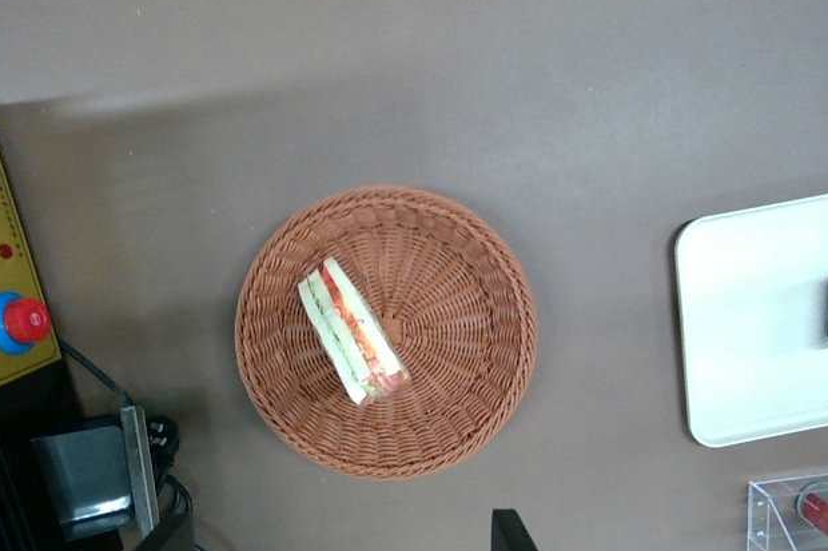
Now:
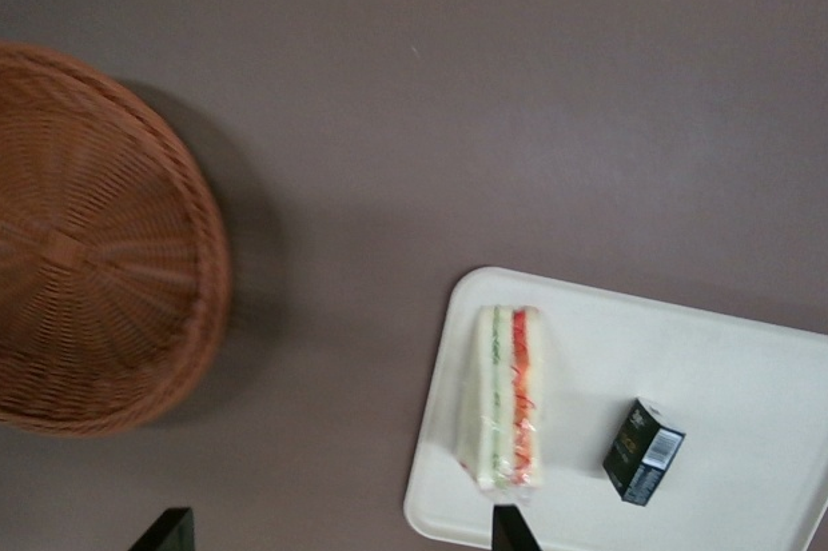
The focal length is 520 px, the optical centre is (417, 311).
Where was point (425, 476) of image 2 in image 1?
[697, 400]
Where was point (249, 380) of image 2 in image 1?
[541, 379]
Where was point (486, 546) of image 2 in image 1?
[761, 436]
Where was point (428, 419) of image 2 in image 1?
[684, 353]
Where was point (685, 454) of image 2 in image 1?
out of view
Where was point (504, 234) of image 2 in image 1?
[694, 192]
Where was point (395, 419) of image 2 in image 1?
[660, 364]
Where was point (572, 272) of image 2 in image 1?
[753, 200]
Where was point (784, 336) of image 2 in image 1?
out of view
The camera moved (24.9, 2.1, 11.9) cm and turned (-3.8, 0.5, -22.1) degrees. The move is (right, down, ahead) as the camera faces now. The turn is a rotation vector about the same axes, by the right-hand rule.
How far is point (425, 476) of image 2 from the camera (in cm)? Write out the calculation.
In image 1: (697, 400)
Lens distortion: small
Corrected for the turn = (697, 400) rotated by (3.8, -0.5, 22.1) degrees = (641, 461)
Shift in x = 641 - 425 = 216 px
Pixels from centre = 641 - 417 = 224 px
Depth = (focal length × move right - pixels from centre × move ahead) / shift = (520 × 24.9 - 224 × 11.9) / 216 = (12948 - 2665.6) / 216 = 10282.4 / 216 = 47.6 cm
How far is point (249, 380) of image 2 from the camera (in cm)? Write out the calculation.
In image 1: (541, 379)
Lens distortion: small
Corrected for the turn = (541, 379) rotated by (3.8, -0.5, 22.1) degrees = (507, 385)
Shift in x = 507 - 249 = 258 px
Pixels from centre = 507 - 417 = 90 px
Depth = (focal length × move right - pixels from centre × move ahead) / shift = (520 × 24.9 - 90 × 11.9) / 258 = (12948 - 1071) / 258 = 11877 / 258 = 46.0 cm
